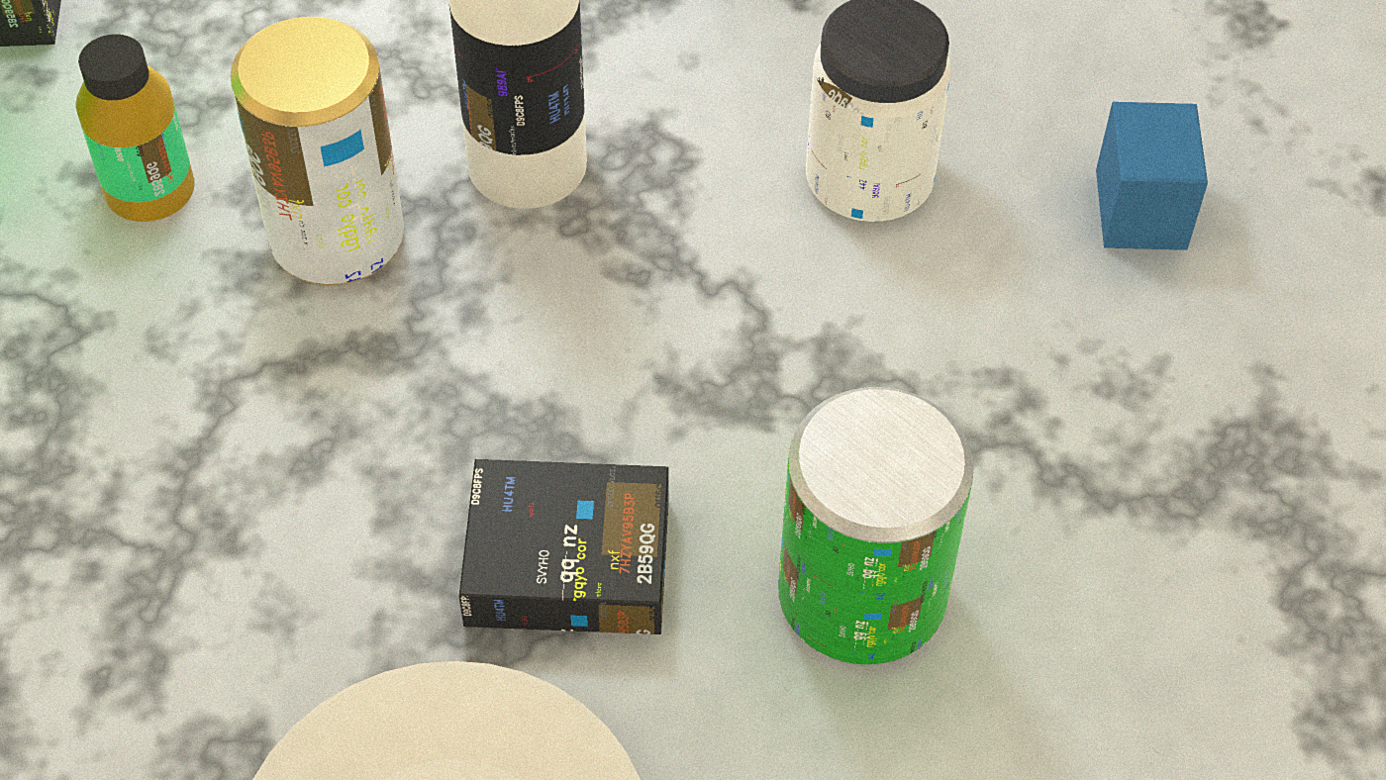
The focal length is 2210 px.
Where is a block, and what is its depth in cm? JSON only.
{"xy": [1150, 175], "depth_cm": 104.2}
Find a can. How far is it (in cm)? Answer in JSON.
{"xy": [319, 148], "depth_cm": 98.2}
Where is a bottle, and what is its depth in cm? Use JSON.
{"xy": [132, 131], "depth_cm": 103.6}
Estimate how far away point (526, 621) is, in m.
0.952
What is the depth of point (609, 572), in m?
0.943
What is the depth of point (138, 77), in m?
1.025
